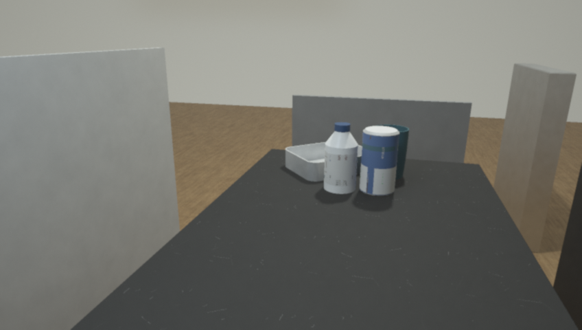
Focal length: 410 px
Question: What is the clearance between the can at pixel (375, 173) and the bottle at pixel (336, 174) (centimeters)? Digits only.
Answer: 0.8

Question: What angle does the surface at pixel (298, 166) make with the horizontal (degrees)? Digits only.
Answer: 90

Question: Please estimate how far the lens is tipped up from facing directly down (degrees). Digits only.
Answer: 72

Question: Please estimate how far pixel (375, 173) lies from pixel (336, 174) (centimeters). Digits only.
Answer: 7.2

